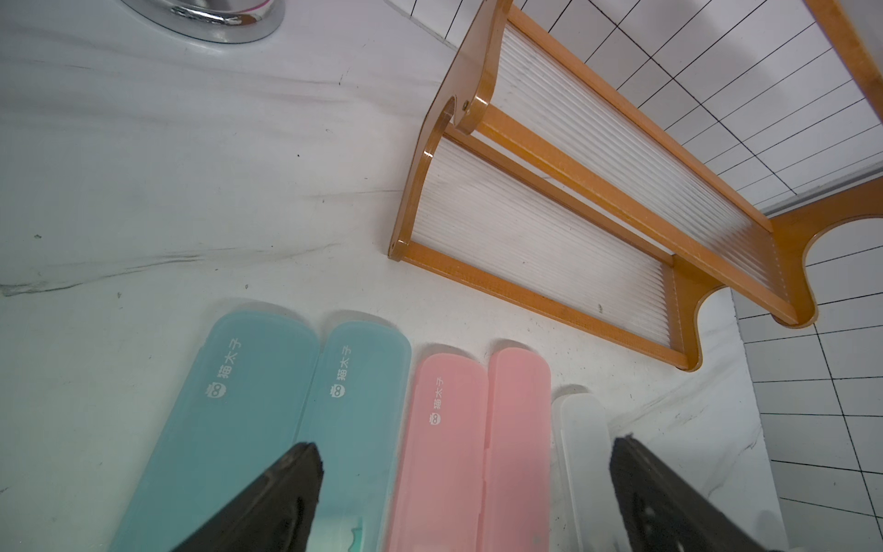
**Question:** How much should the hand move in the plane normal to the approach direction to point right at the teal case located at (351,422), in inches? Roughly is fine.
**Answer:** To line the gripper up with the teal case located at (351,422) in its own frame, it should move 3 inches left and 5 inches down.

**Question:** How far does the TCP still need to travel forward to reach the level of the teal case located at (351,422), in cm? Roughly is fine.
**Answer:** Counting only the direction the gripper points, the teal case located at (351,422) is ahead of the jaw tips by 11 centimetres.

